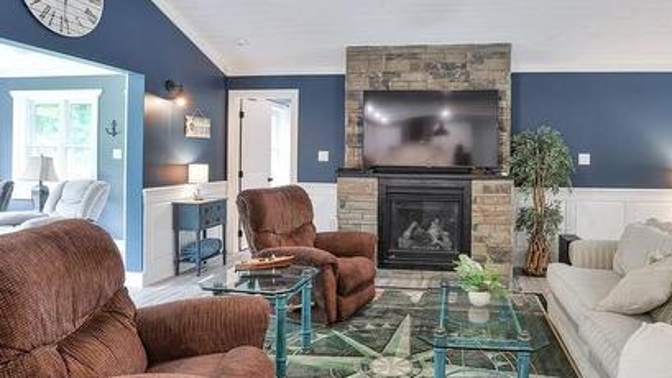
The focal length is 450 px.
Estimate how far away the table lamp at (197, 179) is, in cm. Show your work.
Edge pixels: (198, 163), (198, 200)
Actual size ≈ 39.0 cm
Size in pixels = 200 − 163 = 37 px
Depth = focal length × actual size ÷ size in pixels = 450 × 39.0 ÷ 37 = 474.3 cm
